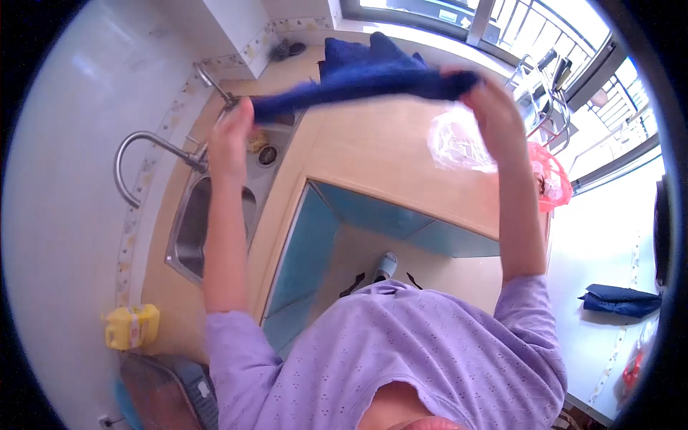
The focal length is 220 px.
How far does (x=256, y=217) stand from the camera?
60.7cm

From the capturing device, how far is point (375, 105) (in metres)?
0.618

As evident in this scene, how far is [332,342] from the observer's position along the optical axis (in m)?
0.250

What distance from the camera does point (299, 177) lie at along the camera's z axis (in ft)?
1.949

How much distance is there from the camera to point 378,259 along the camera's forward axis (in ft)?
4.016

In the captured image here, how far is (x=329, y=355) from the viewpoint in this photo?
0.231 m

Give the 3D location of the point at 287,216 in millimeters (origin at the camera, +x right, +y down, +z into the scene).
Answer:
(-131, -32, 583)

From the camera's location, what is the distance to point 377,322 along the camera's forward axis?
0.262 m

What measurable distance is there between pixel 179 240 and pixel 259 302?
403 millimetres

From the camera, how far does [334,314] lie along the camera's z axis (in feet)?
1.001

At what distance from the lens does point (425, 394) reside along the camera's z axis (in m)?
0.143

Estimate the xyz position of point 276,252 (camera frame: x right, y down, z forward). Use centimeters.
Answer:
(-16.2, 6.5, 57.8)

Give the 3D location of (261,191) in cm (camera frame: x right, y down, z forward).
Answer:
(-21.8, -11.1, 61.7)
